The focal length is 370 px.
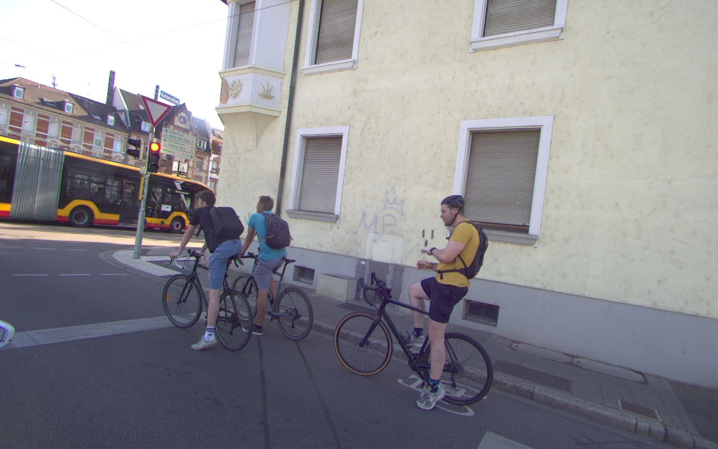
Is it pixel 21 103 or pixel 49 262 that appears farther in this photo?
pixel 21 103

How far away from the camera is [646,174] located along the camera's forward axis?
540 centimetres

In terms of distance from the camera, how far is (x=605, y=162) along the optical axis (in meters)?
5.65

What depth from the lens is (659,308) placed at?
5.22 m

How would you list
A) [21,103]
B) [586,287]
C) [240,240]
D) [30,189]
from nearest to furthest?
[240,240] < [586,287] < [30,189] < [21,103]

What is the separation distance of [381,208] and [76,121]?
5772cm

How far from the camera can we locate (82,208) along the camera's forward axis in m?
16.7

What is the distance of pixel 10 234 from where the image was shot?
38.3 feet

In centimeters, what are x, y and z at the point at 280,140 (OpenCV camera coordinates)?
(-200, -225, 920)

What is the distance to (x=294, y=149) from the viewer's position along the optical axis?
8.93 metres

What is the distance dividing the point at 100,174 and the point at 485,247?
19.5 m

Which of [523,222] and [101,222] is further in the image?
[101,222]

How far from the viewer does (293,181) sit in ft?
29.2

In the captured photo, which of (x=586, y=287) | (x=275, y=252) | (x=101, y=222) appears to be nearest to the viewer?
(x=275, y=252)

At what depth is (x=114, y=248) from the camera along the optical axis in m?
12.0

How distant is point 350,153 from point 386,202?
1.38 m

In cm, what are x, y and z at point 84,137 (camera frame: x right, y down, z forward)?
(-3736, -1270, 4994)

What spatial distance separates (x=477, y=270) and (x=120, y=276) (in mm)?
7541

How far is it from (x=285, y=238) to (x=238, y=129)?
599cm

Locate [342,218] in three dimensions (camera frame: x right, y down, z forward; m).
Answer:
(-0.40, -0.34, 8.09)

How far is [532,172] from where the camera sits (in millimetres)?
6325

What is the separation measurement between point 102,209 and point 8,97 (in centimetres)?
4114

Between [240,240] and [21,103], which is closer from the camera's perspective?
[240,240]
